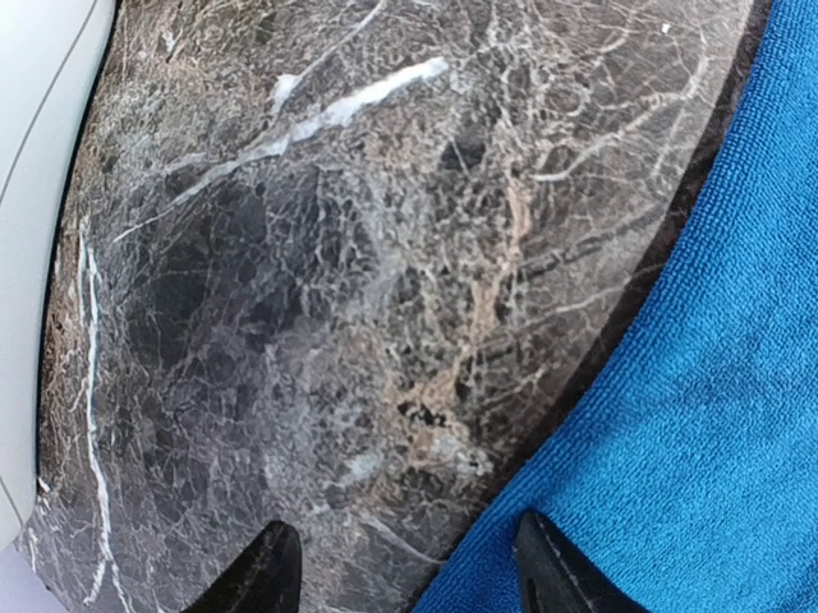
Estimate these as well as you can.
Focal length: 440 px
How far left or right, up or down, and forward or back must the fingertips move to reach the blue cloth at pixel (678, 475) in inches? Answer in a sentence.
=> Expressed in the hand's own frame, the displacement to the blue cloth at pixel (678, 475) is 2.4 inches right, 0.8 inches up and 0.2 inches back.
